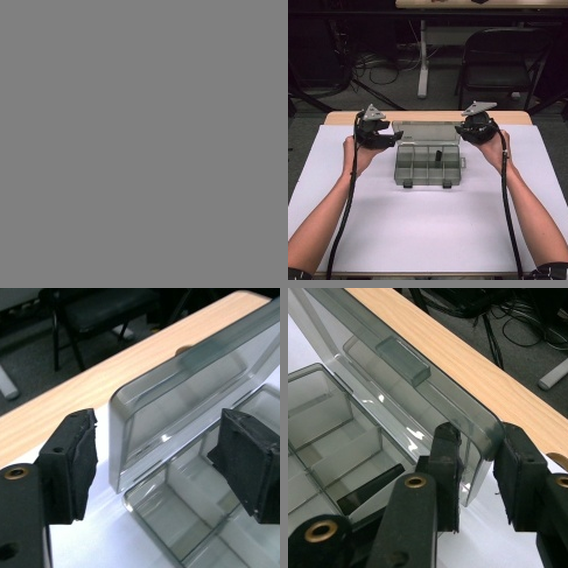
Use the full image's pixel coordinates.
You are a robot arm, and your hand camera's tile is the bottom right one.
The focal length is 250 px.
<question>does the camera sit more than 3000 millimeters from the point at (563, 340)</question>
<answer>No</answer>
<question>Camera-to-point at (501, 534) range?</question>
<answer>222 millimeters, roughly.</answer>
<question>Depth reading at the point at (332, 419)?</question>
<answer>Somewhere near 255 millimeters.</answer>
<question>From the camera's point of view, is the point at (426, 354) more than 200 millimeters away?</question>
<answer>Yes</answer>
